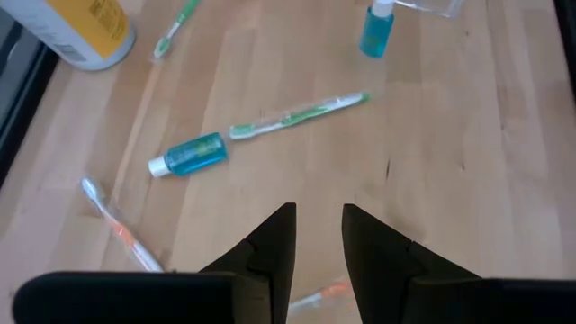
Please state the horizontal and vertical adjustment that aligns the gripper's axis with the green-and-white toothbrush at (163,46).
7.6 inches left, then 2.9 inches up.

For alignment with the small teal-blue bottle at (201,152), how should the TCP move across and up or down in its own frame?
4.6 inches left, then 1.9 inches down.

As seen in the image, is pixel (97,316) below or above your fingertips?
Below.

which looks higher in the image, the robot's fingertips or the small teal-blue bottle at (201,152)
The small teal-blue bottle at (201,152).

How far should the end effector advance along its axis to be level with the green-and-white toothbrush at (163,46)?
13.8 inches.

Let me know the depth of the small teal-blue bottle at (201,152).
13.6 inches.

